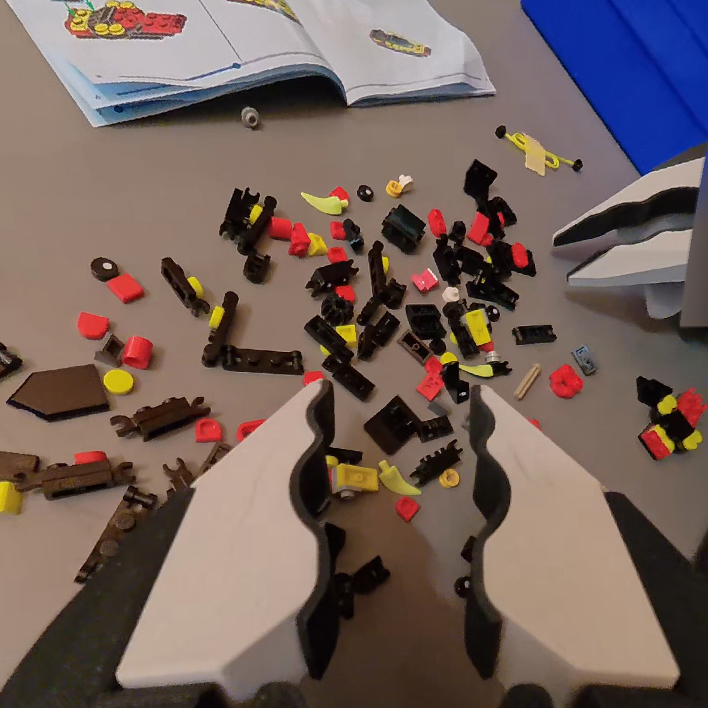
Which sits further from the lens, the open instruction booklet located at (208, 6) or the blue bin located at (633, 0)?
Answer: the blue bin
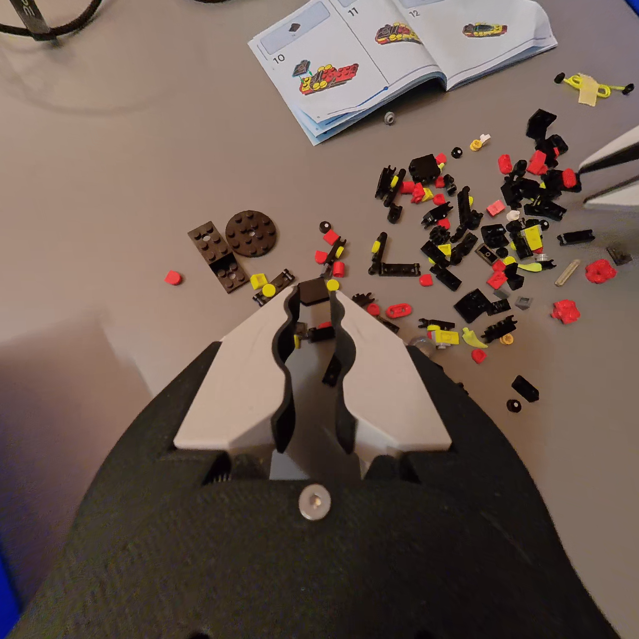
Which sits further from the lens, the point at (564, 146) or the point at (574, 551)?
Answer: the point at (564, 146)
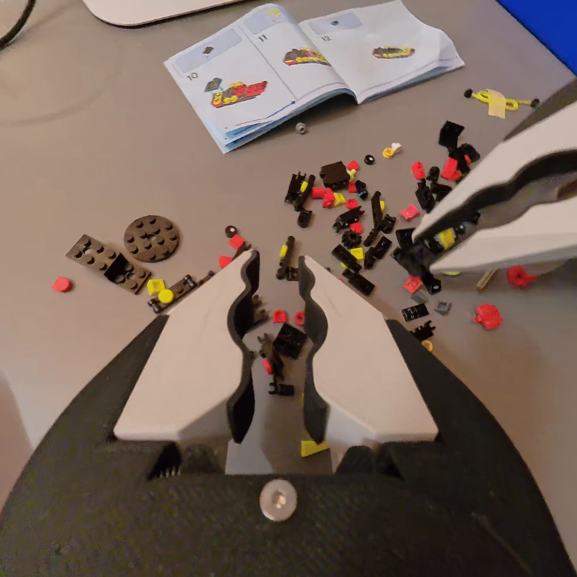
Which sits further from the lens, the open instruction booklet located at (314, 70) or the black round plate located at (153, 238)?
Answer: the open instruction booklet
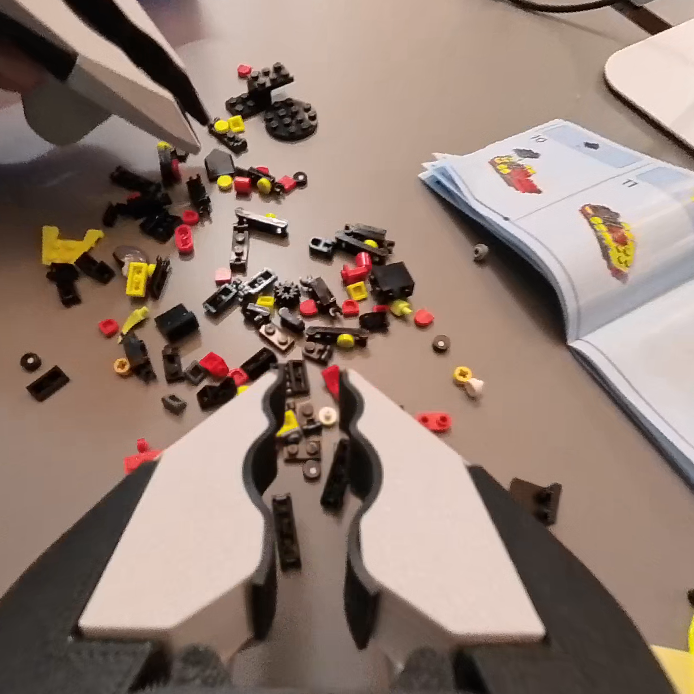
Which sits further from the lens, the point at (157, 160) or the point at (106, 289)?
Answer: the point at (157, 160)
